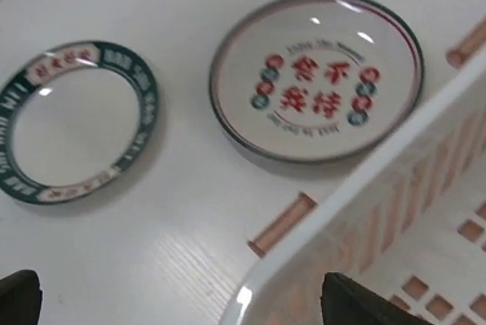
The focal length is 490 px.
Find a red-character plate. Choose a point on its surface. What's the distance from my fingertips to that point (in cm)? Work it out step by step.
Where the fingertips would meet: pixel (178, 283), depth ~ 14.9 cm
Red-character plate: pixel (316, 75), depth ~ 48.7 cm
Ahead = object depth - fingertip depth = 48.7 - 14.9 = 33.8 cm
Right of the fingertips ~ 12.4 cm
Down from the fingertips ~ -16.2 cm
Distance = sqrt(ahead**2 + right**2 + down**2) = sqrt(33.8**2 + 12.4**2 + (-16.2)**2) = 39.5 cm
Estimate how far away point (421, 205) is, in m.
0.37
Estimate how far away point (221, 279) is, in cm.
43.1
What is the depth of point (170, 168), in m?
0.48
